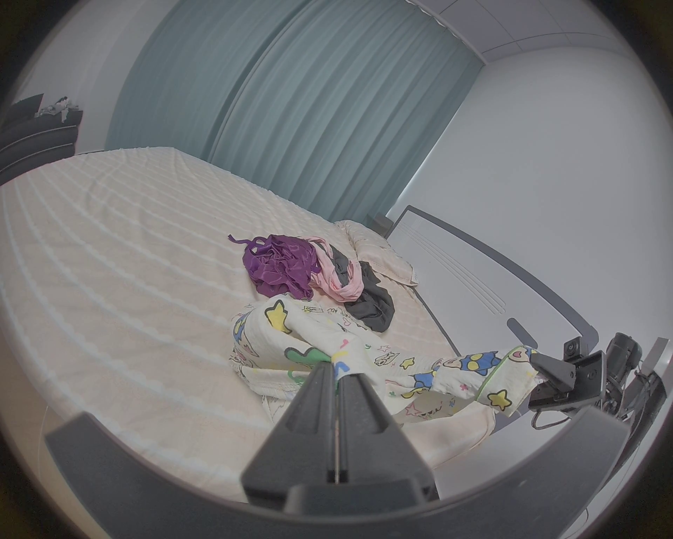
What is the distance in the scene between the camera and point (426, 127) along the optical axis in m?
1.339

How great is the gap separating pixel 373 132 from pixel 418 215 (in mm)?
832

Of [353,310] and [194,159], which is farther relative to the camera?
[194,159]

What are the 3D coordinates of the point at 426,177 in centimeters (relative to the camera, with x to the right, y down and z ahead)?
(79.7, -80.6, 138.7)

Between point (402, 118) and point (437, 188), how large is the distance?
774 mm

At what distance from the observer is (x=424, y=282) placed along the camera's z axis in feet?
3.245

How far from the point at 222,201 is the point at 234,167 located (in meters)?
0.969

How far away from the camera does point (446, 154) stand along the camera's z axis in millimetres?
1218

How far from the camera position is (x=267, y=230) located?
0.683 meters

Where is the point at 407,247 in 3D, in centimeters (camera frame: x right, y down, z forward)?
(51.6, -16.0, 124.5)

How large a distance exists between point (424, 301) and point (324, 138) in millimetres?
1452

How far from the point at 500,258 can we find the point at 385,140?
1.381m

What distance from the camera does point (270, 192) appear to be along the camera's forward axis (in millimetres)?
1199

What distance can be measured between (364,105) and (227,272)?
1.683m

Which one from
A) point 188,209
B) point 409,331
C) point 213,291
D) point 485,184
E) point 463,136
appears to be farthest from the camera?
point 463,136

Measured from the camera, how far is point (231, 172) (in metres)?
1.349

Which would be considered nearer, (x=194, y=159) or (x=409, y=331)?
(x=409, y=331)

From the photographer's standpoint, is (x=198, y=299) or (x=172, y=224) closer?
(x=198, y=299)

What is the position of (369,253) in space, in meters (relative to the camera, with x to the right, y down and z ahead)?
(0.178, -0.086, 0.940)

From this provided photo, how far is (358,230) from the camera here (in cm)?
124.1

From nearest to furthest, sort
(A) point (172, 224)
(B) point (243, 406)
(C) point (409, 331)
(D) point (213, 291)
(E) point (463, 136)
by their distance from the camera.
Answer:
1. (B) point (243, 406)
2. (D) point (213, 291)
3. (A) point (172, 224)
4. (C) point (409, 331)
5. (E) point (463, 136)

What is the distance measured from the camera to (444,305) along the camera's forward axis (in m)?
0.812

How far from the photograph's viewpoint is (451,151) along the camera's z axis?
1.175 metres
